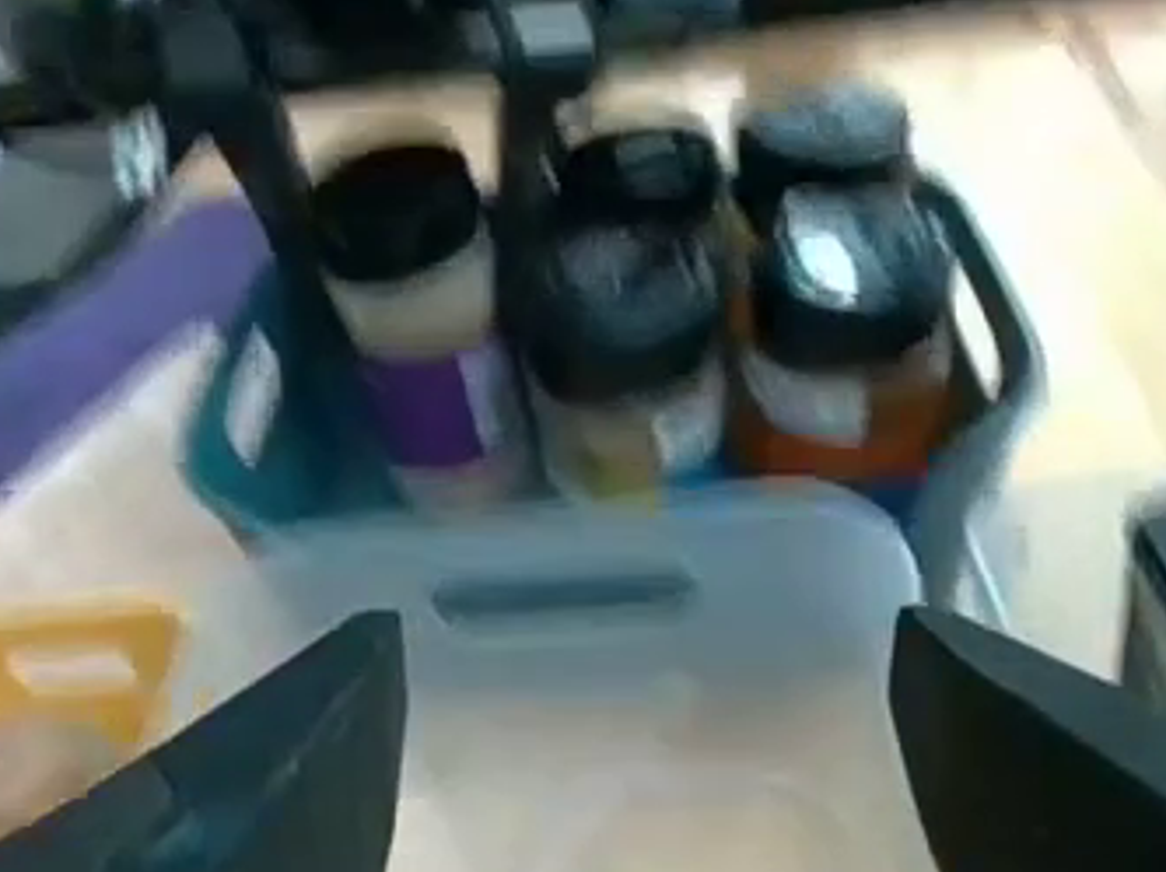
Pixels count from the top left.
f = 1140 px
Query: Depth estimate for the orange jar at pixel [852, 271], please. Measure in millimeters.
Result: The orange jar at pixel [852, 271] sits about 245 millimeters away.
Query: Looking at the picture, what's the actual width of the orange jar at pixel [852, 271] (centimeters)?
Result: I'd say 4.4 centimeters.
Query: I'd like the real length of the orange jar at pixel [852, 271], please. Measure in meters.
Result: I make the orange jar at pixel [852, 271] about 0.066 meters.
